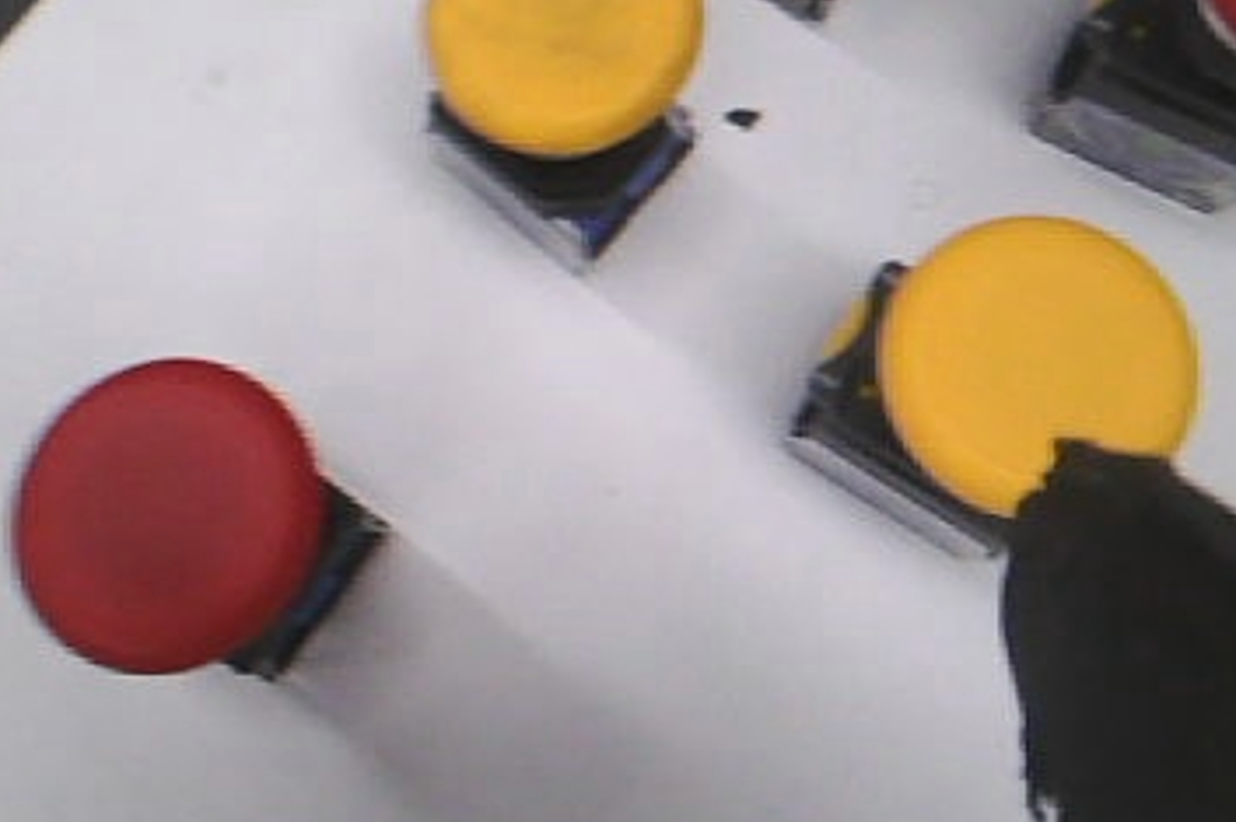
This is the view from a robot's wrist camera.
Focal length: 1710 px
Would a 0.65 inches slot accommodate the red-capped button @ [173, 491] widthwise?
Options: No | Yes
No
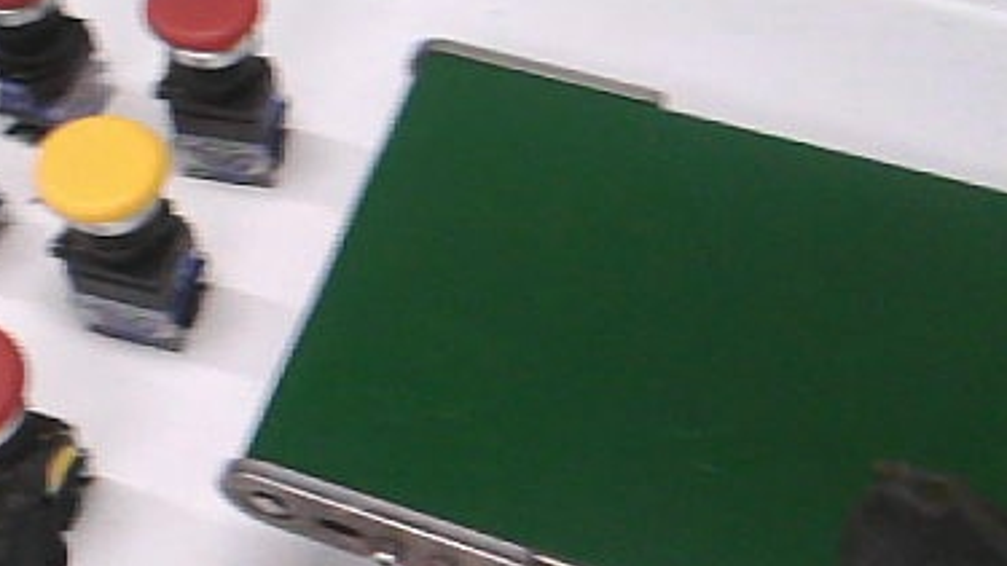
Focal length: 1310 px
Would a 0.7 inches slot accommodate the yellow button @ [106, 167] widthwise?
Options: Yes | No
No
